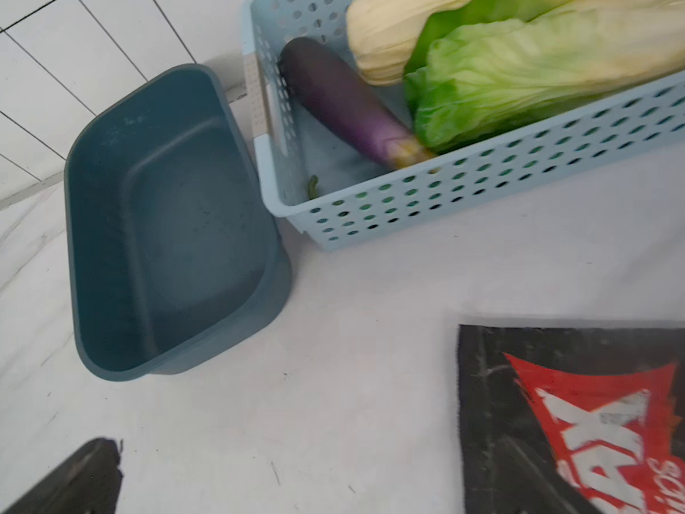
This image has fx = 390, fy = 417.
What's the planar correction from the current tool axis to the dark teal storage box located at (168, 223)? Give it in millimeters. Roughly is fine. left by 138 millimeters / down by 68 millimeters
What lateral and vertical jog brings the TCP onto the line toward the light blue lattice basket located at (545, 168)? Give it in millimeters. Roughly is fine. right by 152 millimeters / up by 15 millimeters
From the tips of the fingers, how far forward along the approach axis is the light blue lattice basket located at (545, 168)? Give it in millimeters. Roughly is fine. approx. 179 millimeters
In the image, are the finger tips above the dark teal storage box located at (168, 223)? no
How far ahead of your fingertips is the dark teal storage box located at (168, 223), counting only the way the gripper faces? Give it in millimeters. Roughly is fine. approx. 282 millimeters
